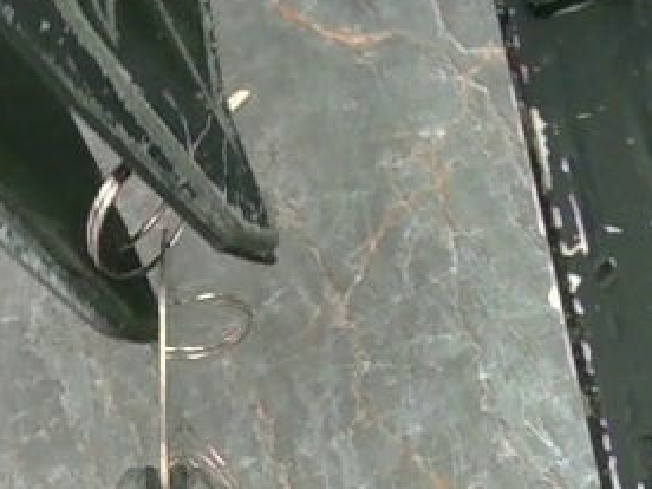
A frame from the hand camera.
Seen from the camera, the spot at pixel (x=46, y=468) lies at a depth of 50 centimeters.
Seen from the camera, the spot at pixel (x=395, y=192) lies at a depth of 52 centimeters.
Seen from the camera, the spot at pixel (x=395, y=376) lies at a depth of 47 centimeters.
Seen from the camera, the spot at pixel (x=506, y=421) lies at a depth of 44 centimeters.
